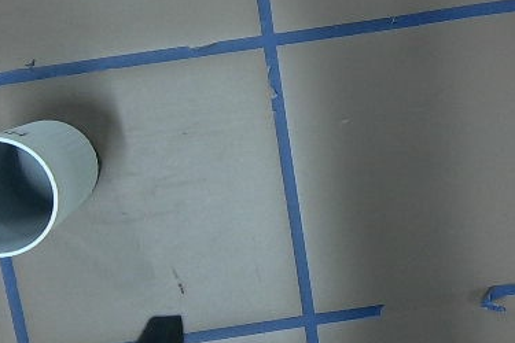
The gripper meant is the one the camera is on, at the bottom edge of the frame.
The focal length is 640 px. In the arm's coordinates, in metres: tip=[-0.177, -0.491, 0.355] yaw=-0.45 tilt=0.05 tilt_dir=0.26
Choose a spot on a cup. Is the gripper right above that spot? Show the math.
Cup: pixel (4, 187)
Going straight down, the gripper lands at: (325, 138)
Gap right in the image ≈ -0.256 m
Gap up in the image ≈ -0.031 m
Image right, in the arm's axes = (cos(yaw), sin(yaw)) = (cos(-0.45), sin(-0.45)) = (0.900, -0.435)
Image up, in the arm's axes = (-sin(yaw), cos(yaw)) = (0.435, 0.900)
Move = gap right × image right + gap up × image up = -0.256 × (0.900, -0.435) + (-0.031) × (0.435, 0.900) = (-0.244, 0.083) m
New position = tip + move = (-0.177, -0.491) + (-0.244, 0.083) = (-0.421, -0.408) m
Length of the move = √((-0.244)² + 0.083²) = 0.258 m
Lined up (within 0.02 m)? 0.258 ≥ 0.02, so no
